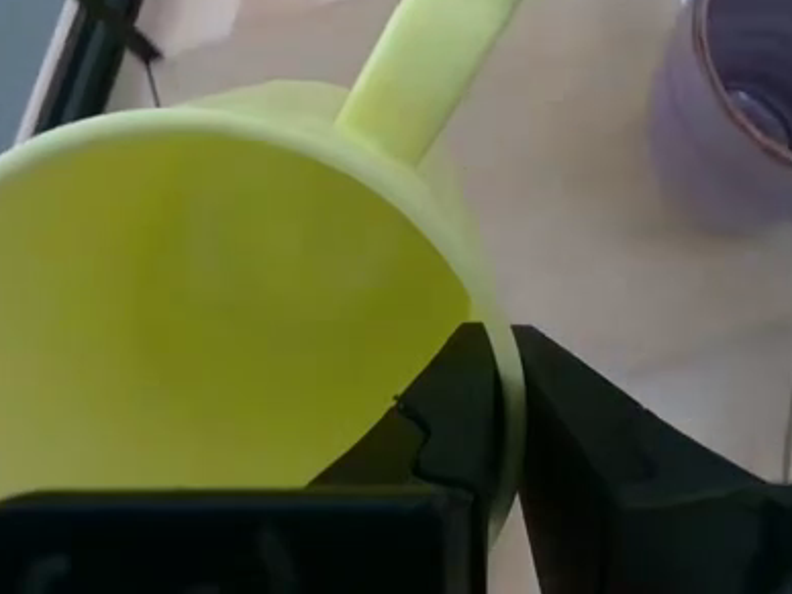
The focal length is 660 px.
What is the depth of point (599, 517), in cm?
6.1
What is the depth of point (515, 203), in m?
0.285
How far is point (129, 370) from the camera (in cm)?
13.5
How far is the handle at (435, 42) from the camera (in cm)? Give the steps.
True size ≈ 1.4 cm
Opposite edges: (392, 16), (478, 67)
Apparent size = √((478 - 392)² + (67 - 16)²) = 100 px
Distance = focal length × true size / apparent size = 660 × 1.4 / 100 = 9.2 cm
